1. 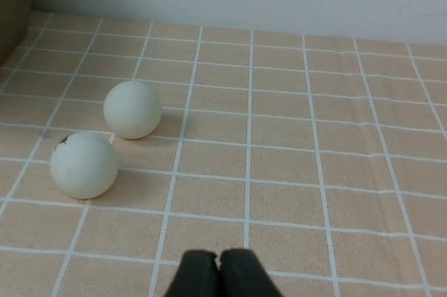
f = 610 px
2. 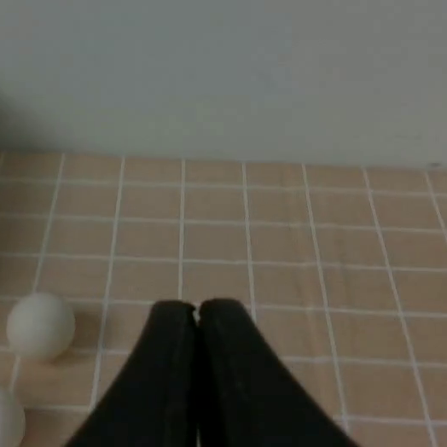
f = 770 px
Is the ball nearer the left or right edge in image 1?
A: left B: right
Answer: A
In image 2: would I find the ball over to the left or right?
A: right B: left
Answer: B
